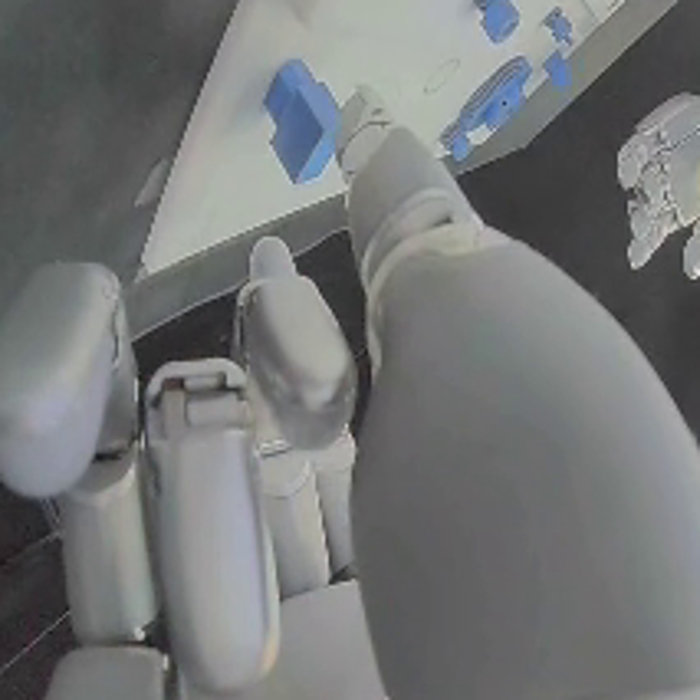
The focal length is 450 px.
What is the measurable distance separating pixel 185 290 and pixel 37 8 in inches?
7.65

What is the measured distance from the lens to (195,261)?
220 millimetres

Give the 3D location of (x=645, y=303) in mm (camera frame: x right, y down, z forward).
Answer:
(808, -93, 1041)

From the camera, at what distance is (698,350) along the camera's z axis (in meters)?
1.03

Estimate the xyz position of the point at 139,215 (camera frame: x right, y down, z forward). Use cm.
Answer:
(-7.5, -3.7, 14.5)

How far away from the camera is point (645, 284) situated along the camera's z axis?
40.22 inches

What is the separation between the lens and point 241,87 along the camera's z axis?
0.396 ft

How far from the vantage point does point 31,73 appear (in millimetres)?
71

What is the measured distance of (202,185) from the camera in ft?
0.51

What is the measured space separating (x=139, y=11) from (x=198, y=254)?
0.14 m

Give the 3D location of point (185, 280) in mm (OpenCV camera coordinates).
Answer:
(-92, -30, 239)

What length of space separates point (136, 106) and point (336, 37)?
62 mm

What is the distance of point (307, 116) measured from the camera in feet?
0.39

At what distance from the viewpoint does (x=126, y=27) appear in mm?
81

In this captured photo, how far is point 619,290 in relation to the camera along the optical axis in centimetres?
103.6

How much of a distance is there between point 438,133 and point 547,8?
104mm
